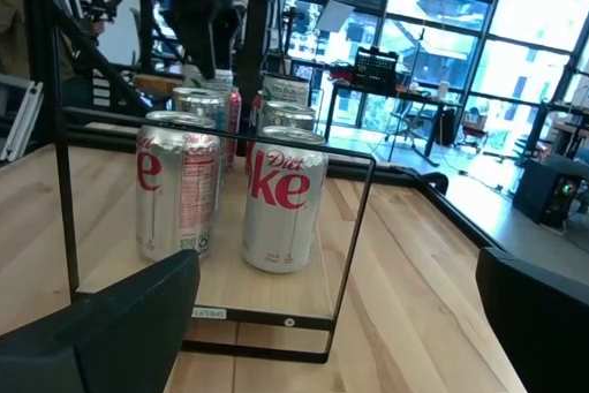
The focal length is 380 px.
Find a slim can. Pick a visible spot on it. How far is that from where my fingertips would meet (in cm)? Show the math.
Where the fingertips would meet: at (346, 272), depth ≈ 10.9 cm
Slim can: at (176, 153), depth ≈ 28.1 cm
Forward = object depth − fingertip depth = 28.1 − 10.9 = 17.2 cm
Right of the fingertips ≈ -11.0 cm
Down from the fingertips ≈ -5.9 cm
Straight-line distance = √(forward² + right² + down²) = √(17.2² + (-11.0)² + (-5.9)²) = 21.3 cm
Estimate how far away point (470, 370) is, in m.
0.33
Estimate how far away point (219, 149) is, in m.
0.31
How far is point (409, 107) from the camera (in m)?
4.13
